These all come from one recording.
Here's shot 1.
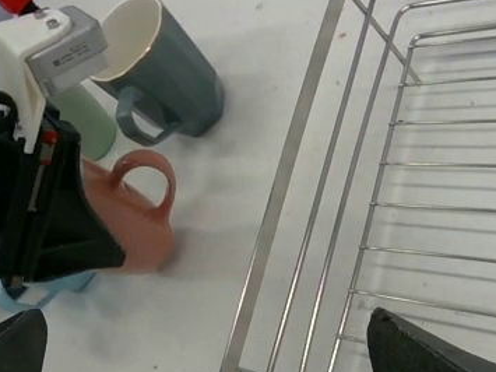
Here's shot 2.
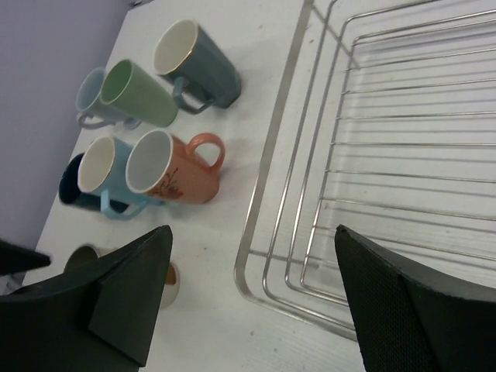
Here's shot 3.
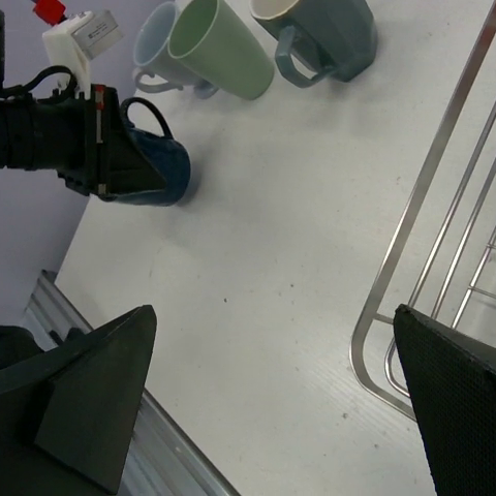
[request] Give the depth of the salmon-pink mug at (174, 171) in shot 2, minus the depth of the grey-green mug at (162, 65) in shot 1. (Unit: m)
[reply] -0.082
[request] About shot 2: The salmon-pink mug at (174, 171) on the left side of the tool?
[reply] Yes.
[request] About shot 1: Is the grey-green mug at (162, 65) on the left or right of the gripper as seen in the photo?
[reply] left
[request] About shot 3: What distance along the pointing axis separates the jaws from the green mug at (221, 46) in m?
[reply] 0.343
